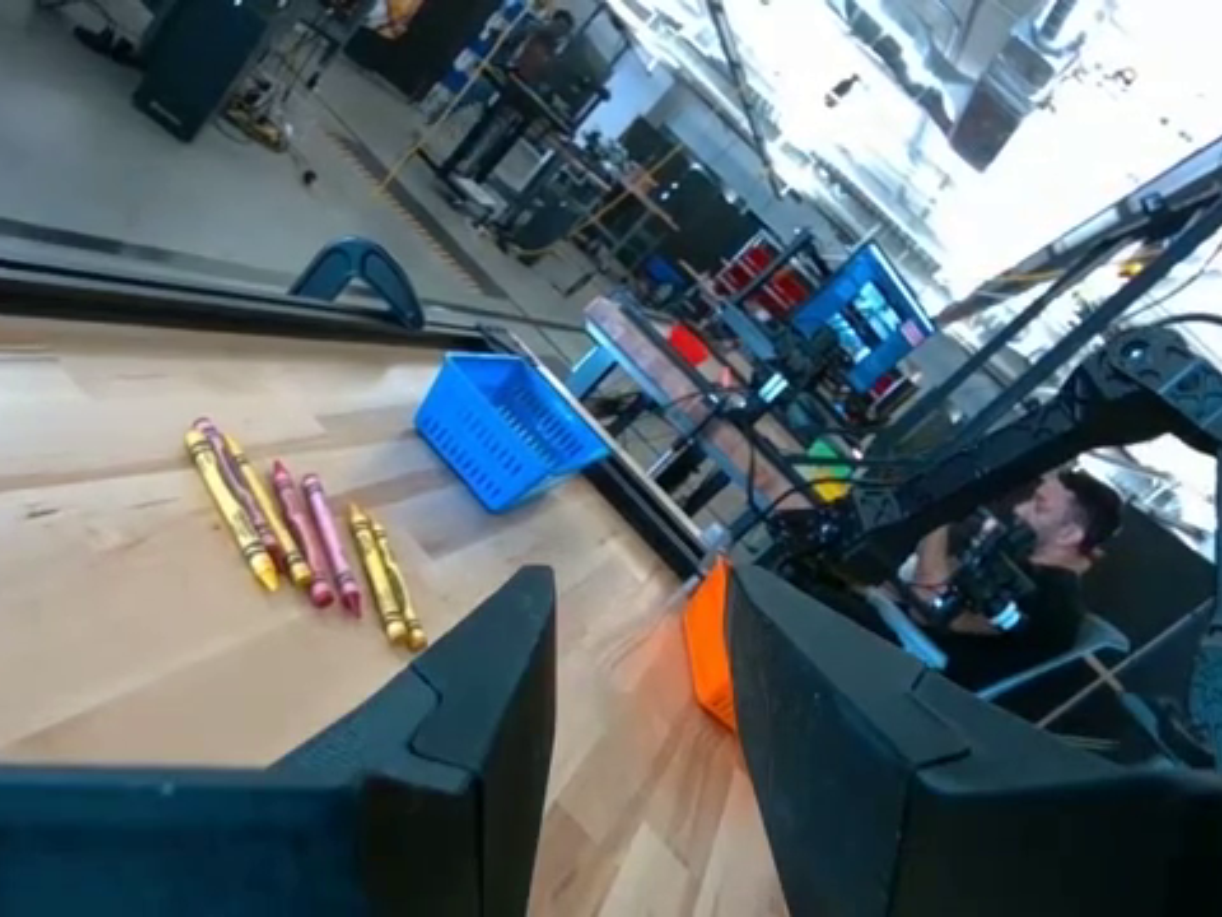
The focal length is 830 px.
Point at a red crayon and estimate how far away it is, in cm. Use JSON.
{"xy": [296, 513], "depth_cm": 39.5}
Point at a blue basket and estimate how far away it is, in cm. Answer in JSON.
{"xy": [515, 441], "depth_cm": 54.8}
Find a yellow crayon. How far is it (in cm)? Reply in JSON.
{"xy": [199, 447], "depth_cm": 37.8}
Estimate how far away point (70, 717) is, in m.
0.248
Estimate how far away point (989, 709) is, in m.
0.067
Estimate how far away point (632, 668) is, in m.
0.553
